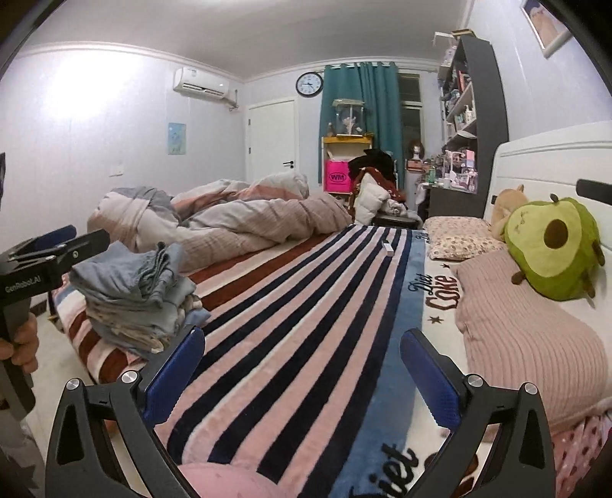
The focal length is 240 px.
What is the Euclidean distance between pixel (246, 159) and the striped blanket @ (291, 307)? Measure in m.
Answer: 3.6 meters.
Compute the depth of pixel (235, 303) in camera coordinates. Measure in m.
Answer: 0.6 meters.
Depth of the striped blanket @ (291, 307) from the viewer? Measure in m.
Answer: 0.6 meters.
